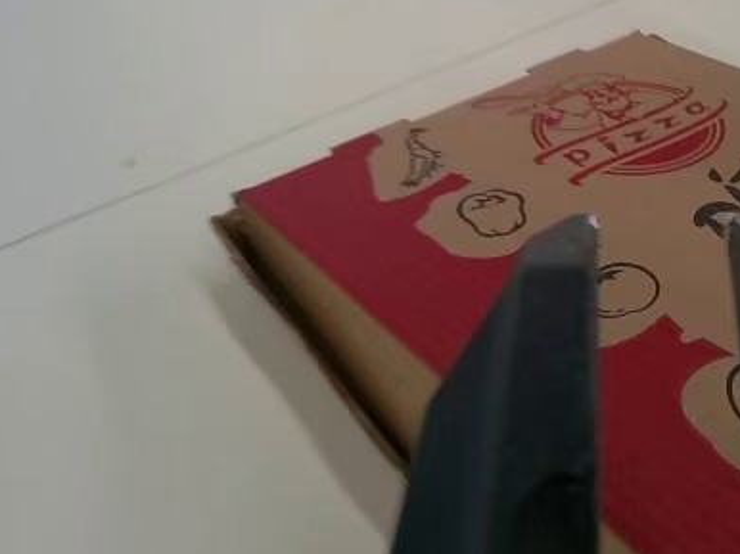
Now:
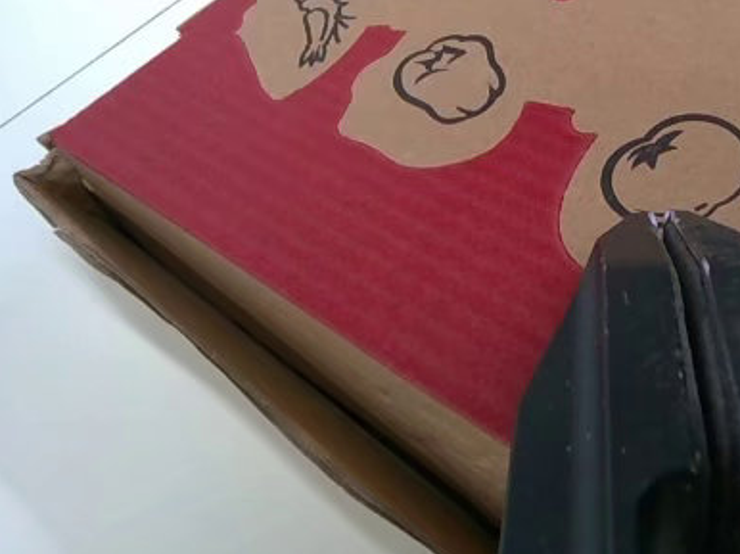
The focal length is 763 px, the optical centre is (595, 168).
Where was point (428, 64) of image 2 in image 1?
[481, 201]
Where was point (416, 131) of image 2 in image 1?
[464, 236]
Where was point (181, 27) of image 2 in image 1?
[332, 148]
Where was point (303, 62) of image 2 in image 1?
[404, 184]
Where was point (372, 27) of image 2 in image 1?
[452, 174]
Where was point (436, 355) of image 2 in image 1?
[442, 352]
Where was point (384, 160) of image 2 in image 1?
[440, 247]
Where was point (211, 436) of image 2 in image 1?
[257, 411]
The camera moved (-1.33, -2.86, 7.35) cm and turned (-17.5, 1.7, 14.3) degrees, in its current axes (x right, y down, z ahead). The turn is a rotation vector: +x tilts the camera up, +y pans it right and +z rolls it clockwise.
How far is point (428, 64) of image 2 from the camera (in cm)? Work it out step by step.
Match in image 1: (481, 201)
Lens distortion: small
Corrected for the turn = (481, 201) rotated by (17.5, -1.7, -14.3) degrees = (437, -3)
Disparity in y = -3 - 64 = -67 px
Pixels from centre = -3 - 168 = -171 px
Depth = (focal length · move down - pixels from centre · move ahead) / disparity = (763 · (-2.86) - (-171) · 7.35) / (-67) = (-2182.18 - (-1256.85)) / (-67) = -925.33 / (-67) = 13.8 cm
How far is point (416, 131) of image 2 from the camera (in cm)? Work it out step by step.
Match in image 1: (464, 236)
Lens distortion: small
Corrected for the turn = (464, 236) rotated by (17.5, -1.7, -14.3) degrees = (431, 37)
Disparity in y = 37 - 131 = -94 px
Pixels from centre = 37 - 168 = -131 px
Depth = (focal length · move down - pixels from centre · move ahead) / disparity = (763 · (-2.86) - (-131) · 7.35) / (-94) = (-2182.18 - (-962.85)) / (-94) = -1219.33 / (-94) = 13.0 cm
